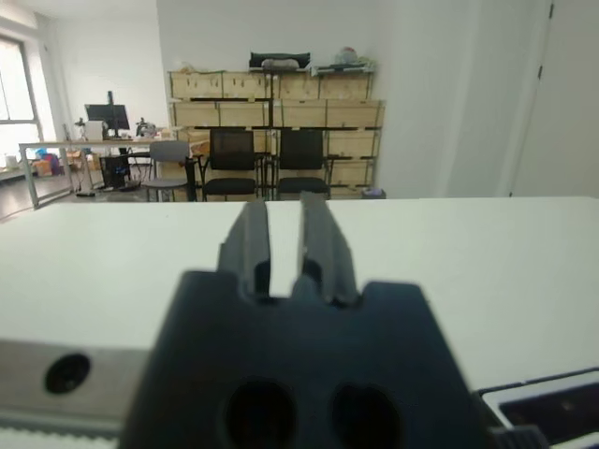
### Which is the far one, the point at <189, 164> or the point at <157, 317>?
point at <189, 164>

### So how far is the point at <93, 65> from the point at <189, 164> in metres? Leave out the unit.
2.66

### Estimate the distance between the camera and the point at <172, 45>. I need it in metres. Leave out the unit.
2.62

### Quick one: depth of the point at <369, 40> in metres? Leave out the unit.
2.54

